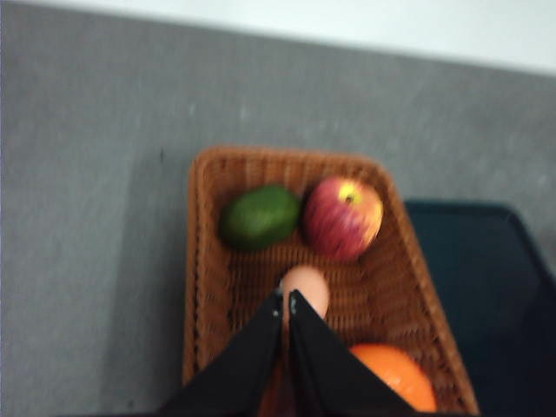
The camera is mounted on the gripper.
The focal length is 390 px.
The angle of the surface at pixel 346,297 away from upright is 88 degrees.
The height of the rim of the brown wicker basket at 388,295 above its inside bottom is 5.4 centimetres.
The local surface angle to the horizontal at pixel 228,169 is 64 degrees.
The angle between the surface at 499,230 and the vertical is 90 degrees.
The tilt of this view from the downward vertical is 38 degrees.
